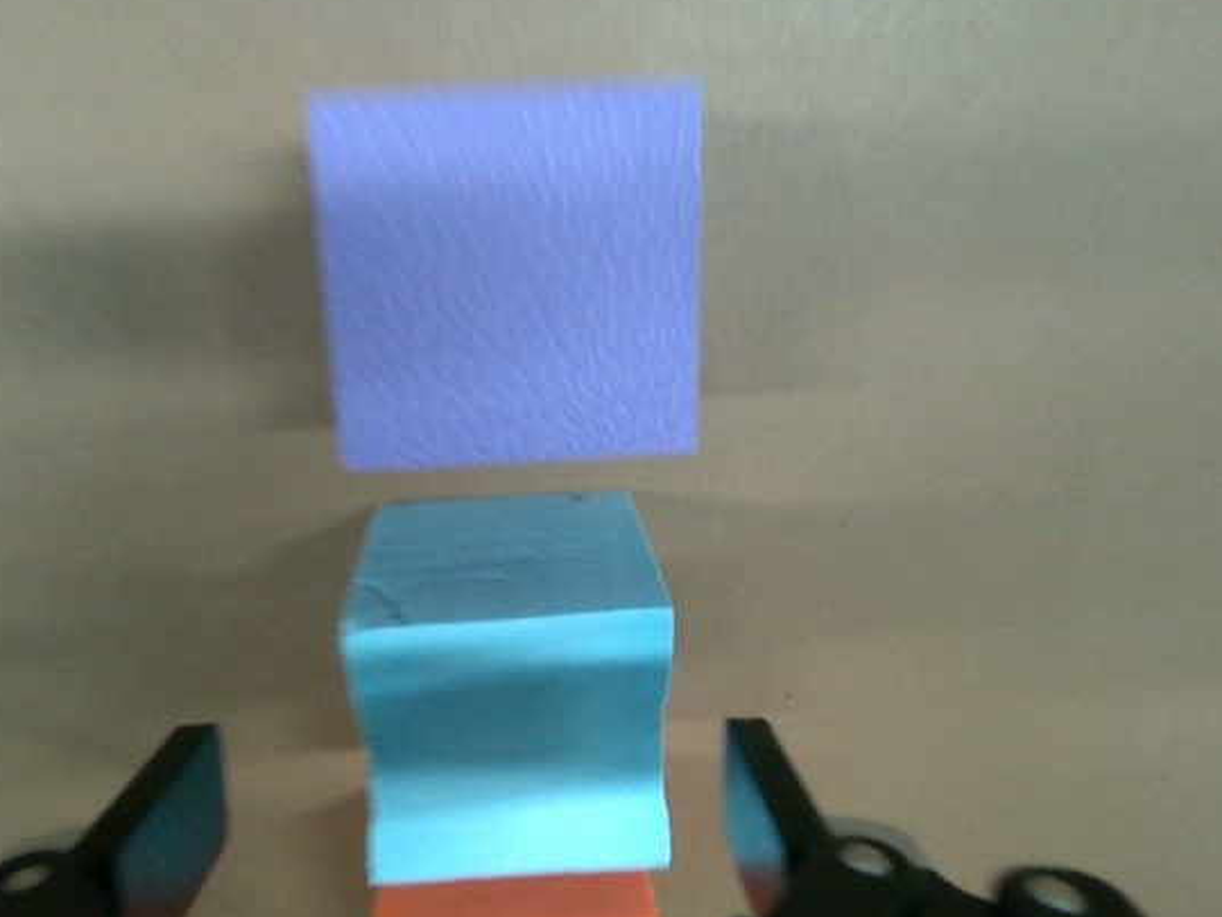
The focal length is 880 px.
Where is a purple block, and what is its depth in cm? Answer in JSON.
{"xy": [510, 227], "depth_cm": 12.8}
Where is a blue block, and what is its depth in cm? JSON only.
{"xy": [510, 621], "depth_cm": 14.4}
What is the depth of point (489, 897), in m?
0.193
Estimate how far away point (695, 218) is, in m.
0.129
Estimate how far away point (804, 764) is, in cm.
23.6
